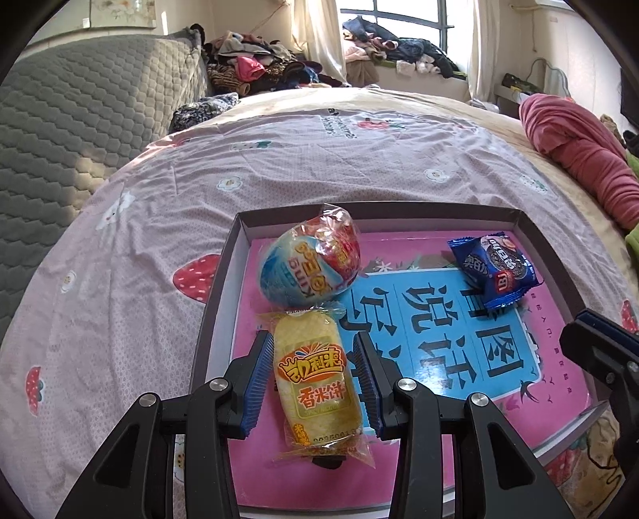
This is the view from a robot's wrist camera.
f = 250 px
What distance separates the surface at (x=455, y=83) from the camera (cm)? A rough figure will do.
169 centimetres
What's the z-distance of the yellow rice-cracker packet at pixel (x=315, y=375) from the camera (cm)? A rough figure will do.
12 centimetres
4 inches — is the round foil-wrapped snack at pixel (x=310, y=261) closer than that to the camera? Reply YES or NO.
NO
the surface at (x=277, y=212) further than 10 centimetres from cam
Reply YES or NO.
YES
